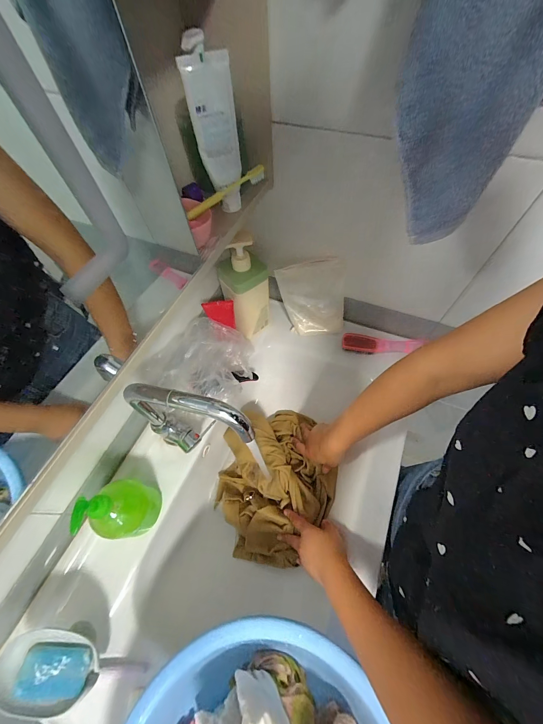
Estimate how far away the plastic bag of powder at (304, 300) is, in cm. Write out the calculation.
Opposite edges: (309, 260), (308, 334)
Physical size ≈ 16.4 cm
Apparent size = √((309 - 308)² + (334 - 260)²) = 74 px
Focal length ≈ 280 px
Depth = focal length × physical size / apparent size = 280 × 16.4 / 74 = 62.1 cm
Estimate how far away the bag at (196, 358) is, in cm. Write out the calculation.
Opposite edges: (139, 370), (253, 370)
Physical size ≈ 22.7 cm
Apparent size = 253 - 139 = 114 px
Depth = focal length × physical size / apparent size = 280 × 22.7 / 114 = 55.8 cm
